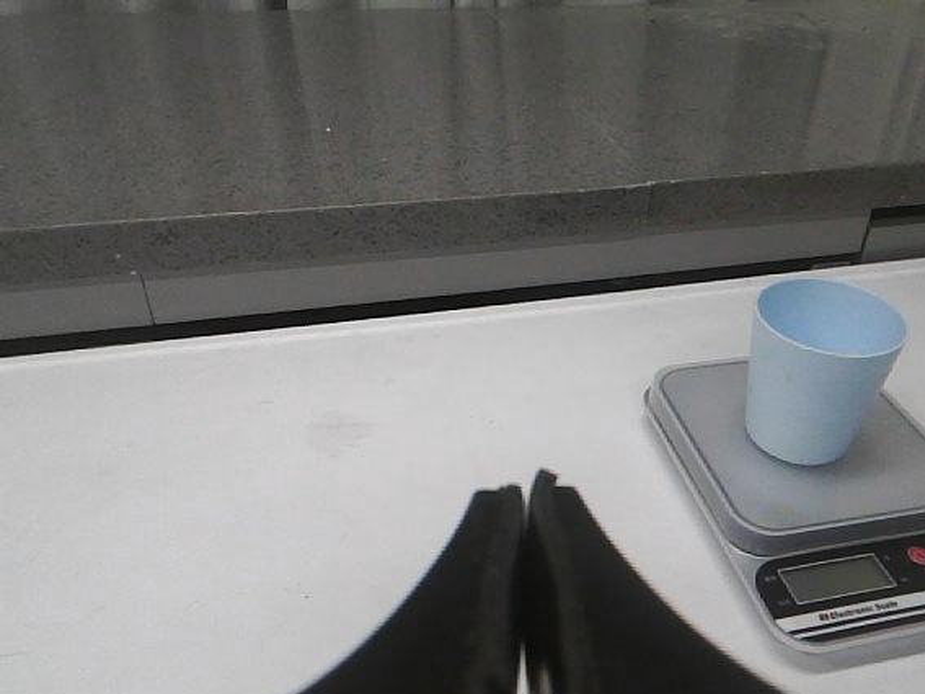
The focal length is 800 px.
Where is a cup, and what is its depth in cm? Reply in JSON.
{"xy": [832, 327], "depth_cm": 44.9}
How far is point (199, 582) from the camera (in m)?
0.413
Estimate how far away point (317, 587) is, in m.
0.412
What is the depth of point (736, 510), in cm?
41.5
